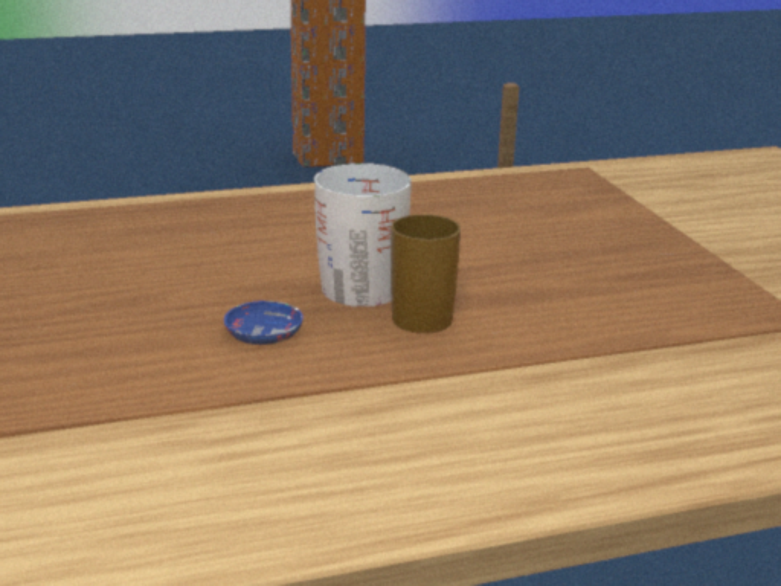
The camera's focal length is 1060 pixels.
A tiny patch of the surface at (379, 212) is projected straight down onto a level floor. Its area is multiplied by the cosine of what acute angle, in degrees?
89 degrees.
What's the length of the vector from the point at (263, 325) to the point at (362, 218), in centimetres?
10.3 cm.
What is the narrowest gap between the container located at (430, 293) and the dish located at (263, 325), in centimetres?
6.4 cm.
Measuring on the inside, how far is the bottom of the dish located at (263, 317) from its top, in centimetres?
0.7 cm.
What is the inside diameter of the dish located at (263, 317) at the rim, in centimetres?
5.2 cm.
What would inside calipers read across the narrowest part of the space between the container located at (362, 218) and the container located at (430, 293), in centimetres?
0.8 cm.
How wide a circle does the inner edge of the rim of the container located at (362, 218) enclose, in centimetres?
6.8 cm.
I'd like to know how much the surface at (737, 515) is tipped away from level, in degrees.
90 degrees.
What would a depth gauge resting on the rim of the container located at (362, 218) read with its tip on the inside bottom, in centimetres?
8.6 cm.
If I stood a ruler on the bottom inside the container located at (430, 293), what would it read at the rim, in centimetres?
6.7 cm.
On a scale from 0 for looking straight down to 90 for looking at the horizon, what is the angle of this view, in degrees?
65 degrees.
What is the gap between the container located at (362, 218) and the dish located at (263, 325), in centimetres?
3.9 cm.
